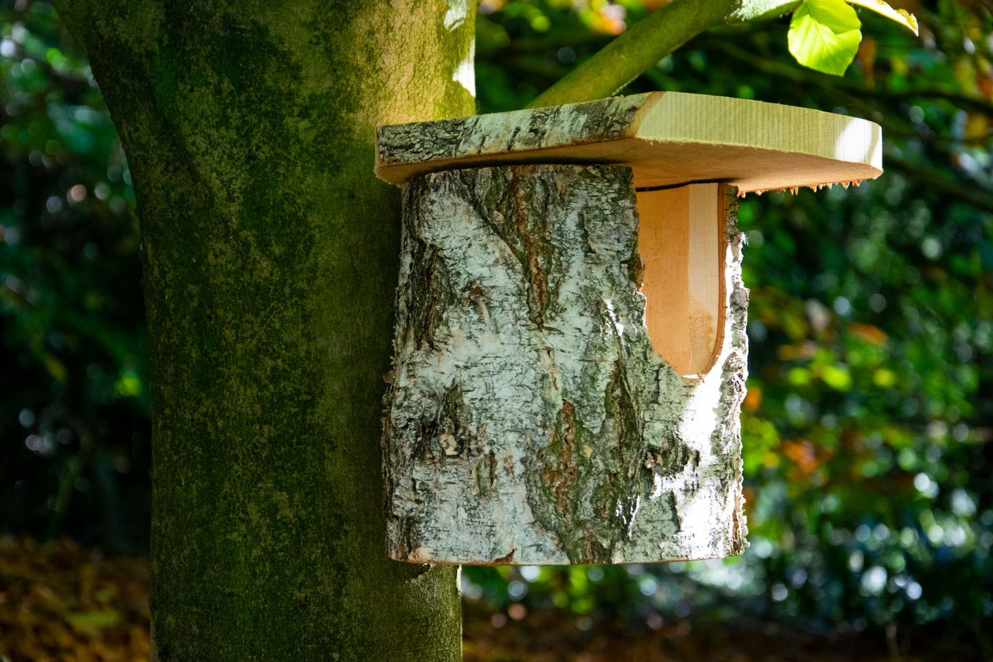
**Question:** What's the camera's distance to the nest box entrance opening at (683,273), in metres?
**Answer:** 0.649 m

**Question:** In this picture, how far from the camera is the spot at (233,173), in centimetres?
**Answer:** 60.3 cm

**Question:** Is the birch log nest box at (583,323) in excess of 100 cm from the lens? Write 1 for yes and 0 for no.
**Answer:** 0

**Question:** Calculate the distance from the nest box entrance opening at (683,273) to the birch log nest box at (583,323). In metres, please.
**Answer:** 0.097 m

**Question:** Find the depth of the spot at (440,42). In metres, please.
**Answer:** 0.646 m

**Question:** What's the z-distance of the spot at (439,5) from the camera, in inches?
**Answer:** 25.4 in

